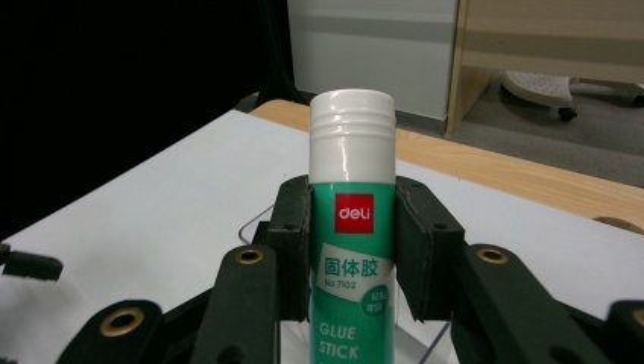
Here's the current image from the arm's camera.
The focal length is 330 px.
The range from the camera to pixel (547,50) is 112.3 centimetres.
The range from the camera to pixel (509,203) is 33.1 centimetres.
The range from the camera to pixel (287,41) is 164.3 centimetres.
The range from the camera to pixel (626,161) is 120.8 centimetres.
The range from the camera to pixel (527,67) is 119.2 centimetres.
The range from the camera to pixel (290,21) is 160.9 centimetres.
